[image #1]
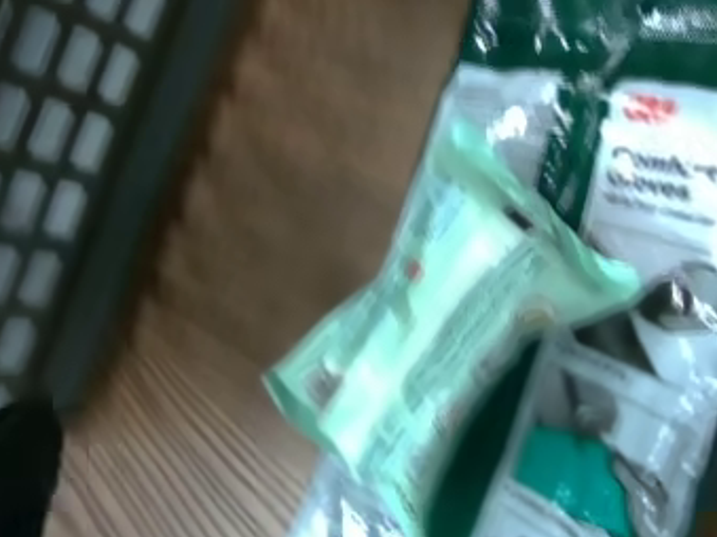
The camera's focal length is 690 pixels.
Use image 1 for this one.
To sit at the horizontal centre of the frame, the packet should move left.
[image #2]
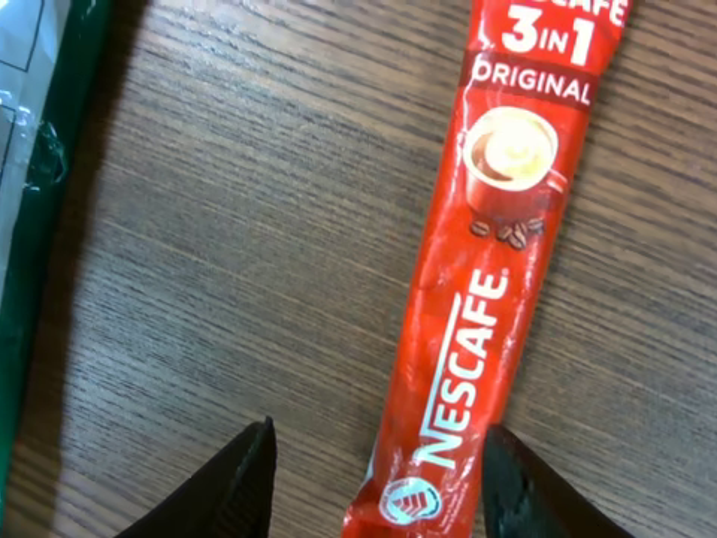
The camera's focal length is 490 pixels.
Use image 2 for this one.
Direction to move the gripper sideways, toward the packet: right.
